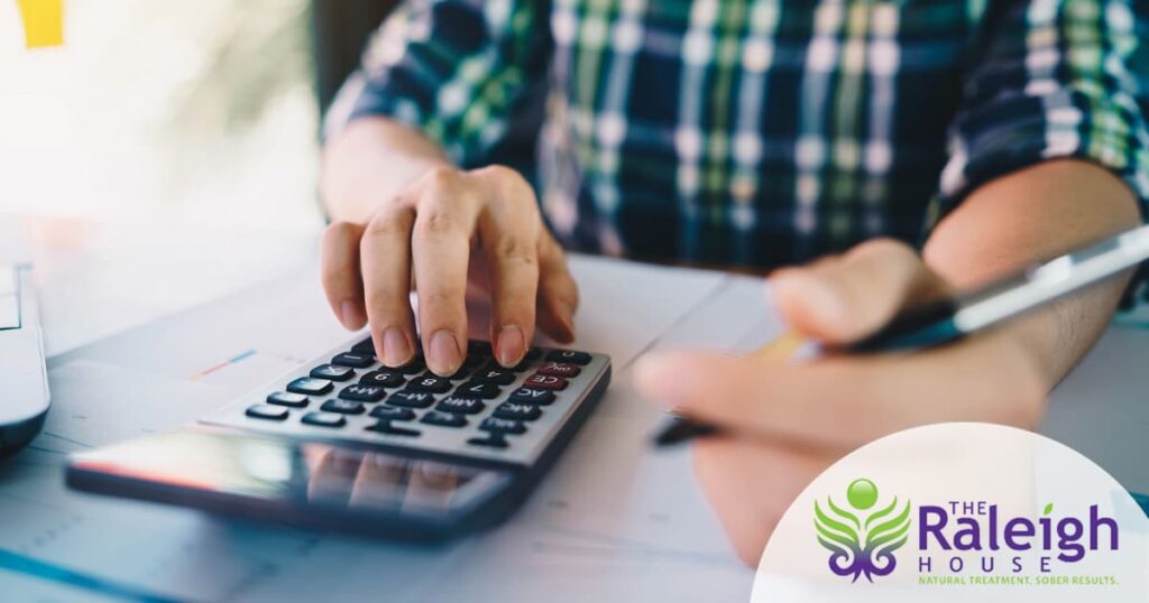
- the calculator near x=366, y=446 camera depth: 14 inches
